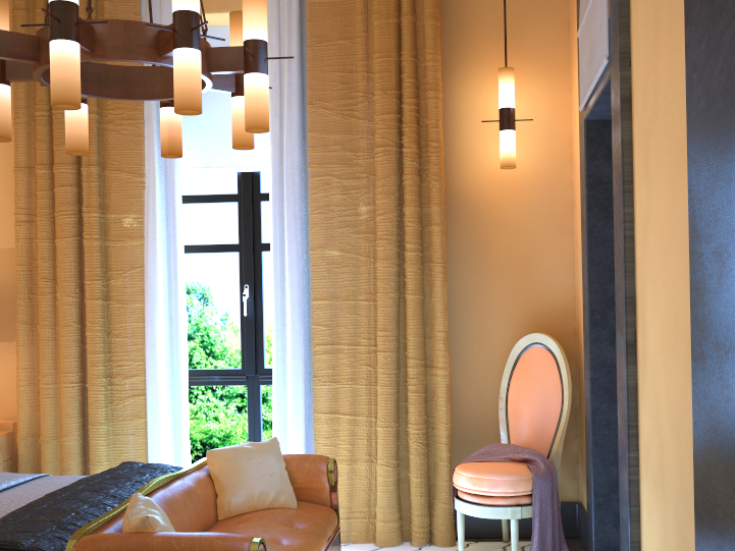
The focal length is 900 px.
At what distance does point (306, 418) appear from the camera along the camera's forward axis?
5031 mm

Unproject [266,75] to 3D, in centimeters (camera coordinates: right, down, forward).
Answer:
(-36, -71, 325)

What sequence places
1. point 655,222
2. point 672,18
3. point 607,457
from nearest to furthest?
point 672,18, point 655,222, point 607,457

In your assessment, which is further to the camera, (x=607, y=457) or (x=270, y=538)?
(x=607, y=457)

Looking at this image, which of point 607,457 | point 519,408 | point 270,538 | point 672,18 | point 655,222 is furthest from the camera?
point 519,408

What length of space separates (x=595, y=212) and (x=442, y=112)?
1277 mm

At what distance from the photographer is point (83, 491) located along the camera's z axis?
3565 mm

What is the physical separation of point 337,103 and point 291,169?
444 millimetres

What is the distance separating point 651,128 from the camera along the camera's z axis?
2768 mm

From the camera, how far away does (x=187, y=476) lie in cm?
391

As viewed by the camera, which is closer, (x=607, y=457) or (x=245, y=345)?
(x=607, y=457)

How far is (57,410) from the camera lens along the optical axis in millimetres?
5109

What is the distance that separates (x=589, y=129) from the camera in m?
4.18

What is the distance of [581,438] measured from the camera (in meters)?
4.86

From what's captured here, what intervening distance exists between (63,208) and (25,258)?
0.37m

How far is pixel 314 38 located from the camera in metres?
5.03

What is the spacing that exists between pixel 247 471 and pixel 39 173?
7.24 ft

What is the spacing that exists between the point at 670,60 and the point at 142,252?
3.39 m

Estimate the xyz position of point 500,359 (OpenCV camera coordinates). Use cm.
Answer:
(74, 47, 501)

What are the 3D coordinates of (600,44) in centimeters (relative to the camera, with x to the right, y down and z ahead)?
(90, -89, 348)

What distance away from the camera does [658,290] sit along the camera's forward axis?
8.89ft

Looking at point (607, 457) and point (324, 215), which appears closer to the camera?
point (607, 457)

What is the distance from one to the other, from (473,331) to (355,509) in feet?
3.88
